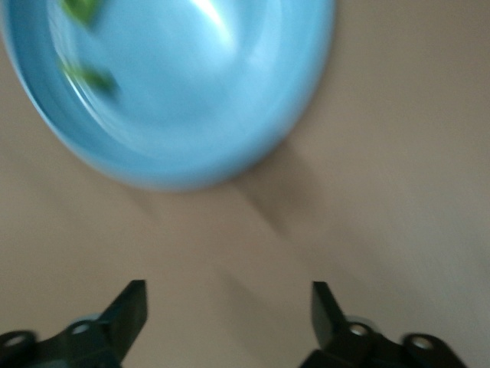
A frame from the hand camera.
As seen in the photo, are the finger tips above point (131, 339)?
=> Yes.
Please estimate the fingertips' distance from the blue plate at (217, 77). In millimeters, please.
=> 135 mm.
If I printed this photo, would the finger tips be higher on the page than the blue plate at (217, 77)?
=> No.
